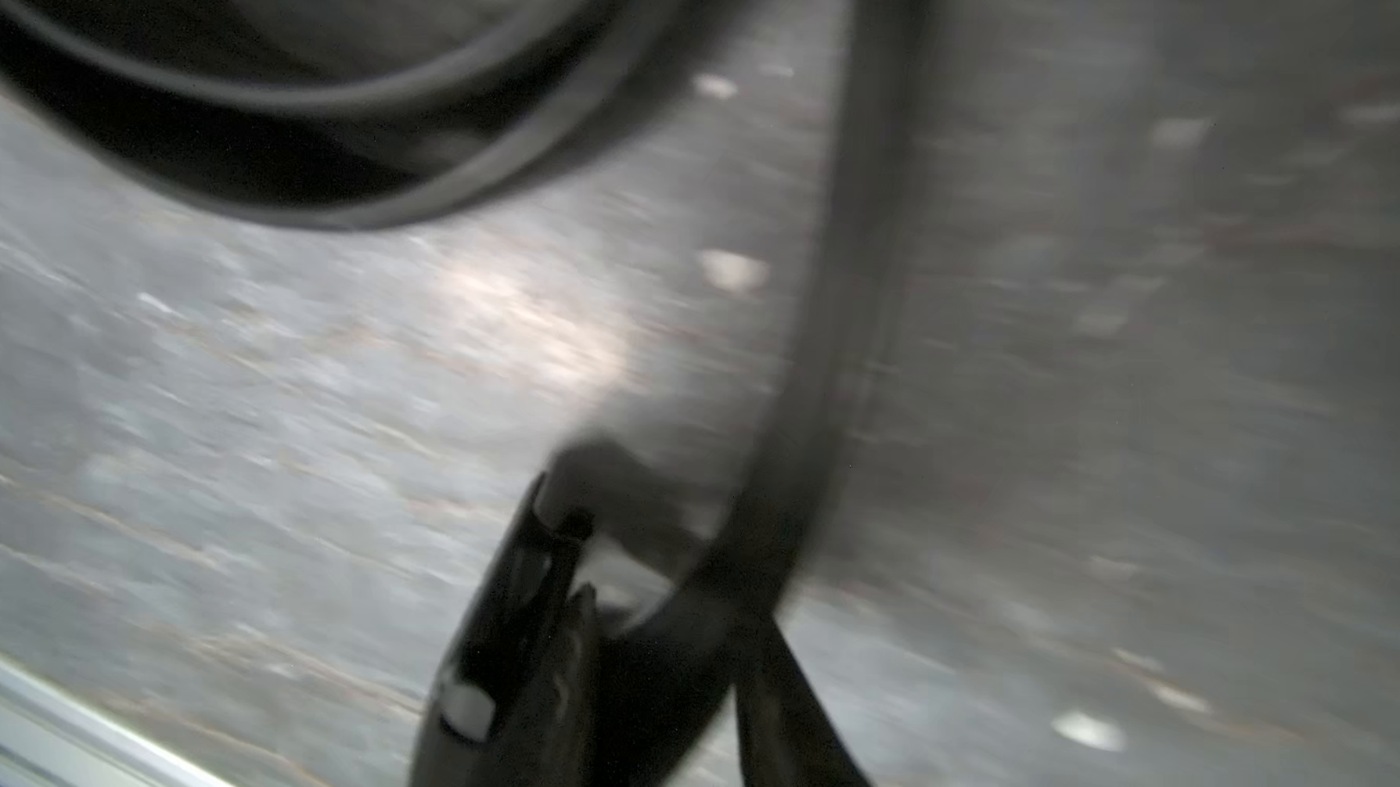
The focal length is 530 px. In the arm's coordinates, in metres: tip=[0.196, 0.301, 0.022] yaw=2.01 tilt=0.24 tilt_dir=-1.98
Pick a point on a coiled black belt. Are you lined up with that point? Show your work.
Coiled black belt: pixel (89, 9)
Going straight down, the gripper lands at: (695, 561)
Offset right in the picture ≈ -0.099 m
Offset up in the picture ≈ 0.095 m
Picture right, in the arm's axes = (cos(yaw), sin(yaw)) = (cos(2.01), sin(2.01)) = (-0.425, 0.905)
Picture up, in the arm's axes = (-sin(yaw), cos(yaw)) = (-0.905, -0.425)
Move = offset right × picture right + offset up × picture up = -0.099 × (-0.425, 0.905) + 0.095 × (-0.905, -0.425) = (-0.044, -0.130) m
Target = tip + move = (0.196, 0.301) + (-0.044, -0.130) = (0.152, 0.171) m
Distance to move = √((-0.044)² + (-0.130)²) = 0.137 m
Lined up (within 0.02 m)? 0.137 ≥ 0.02, so no
